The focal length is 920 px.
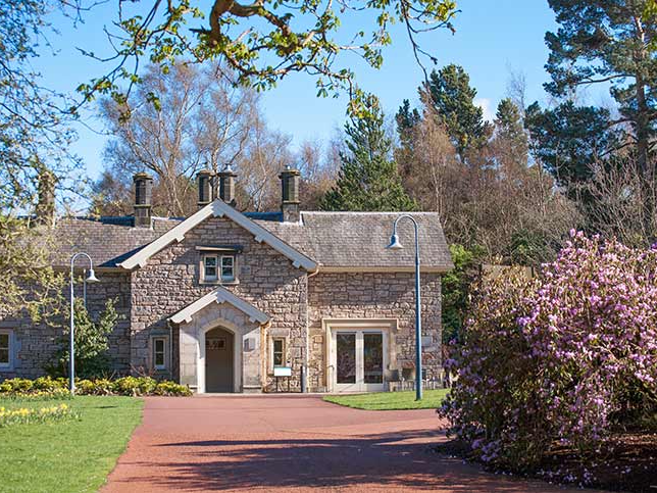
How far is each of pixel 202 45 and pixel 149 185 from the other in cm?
2387

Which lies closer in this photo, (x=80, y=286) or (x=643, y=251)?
(x=643, y=251)

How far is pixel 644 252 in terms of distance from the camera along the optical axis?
12.6 metres

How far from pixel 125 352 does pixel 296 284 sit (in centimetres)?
615

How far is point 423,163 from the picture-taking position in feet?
171

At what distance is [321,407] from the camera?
936 inches

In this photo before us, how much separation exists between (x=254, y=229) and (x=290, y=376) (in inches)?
200

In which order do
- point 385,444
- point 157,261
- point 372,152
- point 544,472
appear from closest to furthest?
point 544,472
point 385,444
point 157,261
point 372,152

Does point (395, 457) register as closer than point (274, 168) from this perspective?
Yes

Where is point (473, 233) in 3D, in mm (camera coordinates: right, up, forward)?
(7561, 690, 47898)

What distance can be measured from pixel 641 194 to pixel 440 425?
59.4ft

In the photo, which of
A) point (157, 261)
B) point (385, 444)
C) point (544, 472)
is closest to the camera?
point (544, 472)

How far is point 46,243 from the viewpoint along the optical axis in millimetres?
16459

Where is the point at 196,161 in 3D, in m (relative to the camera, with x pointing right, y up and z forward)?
(-6.92, 4.43, 48.23)

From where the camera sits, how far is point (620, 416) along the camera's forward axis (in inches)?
487

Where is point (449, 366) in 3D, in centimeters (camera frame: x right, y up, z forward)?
(175, -175, 1337)

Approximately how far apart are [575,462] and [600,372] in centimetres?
148

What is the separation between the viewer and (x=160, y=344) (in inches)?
1213

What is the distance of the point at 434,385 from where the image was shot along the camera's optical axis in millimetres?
31309

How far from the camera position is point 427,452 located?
1390 cm

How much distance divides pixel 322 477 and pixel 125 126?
116 ft

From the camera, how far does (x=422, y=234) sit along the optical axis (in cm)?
3328

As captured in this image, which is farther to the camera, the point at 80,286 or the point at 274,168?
the point at 274,168
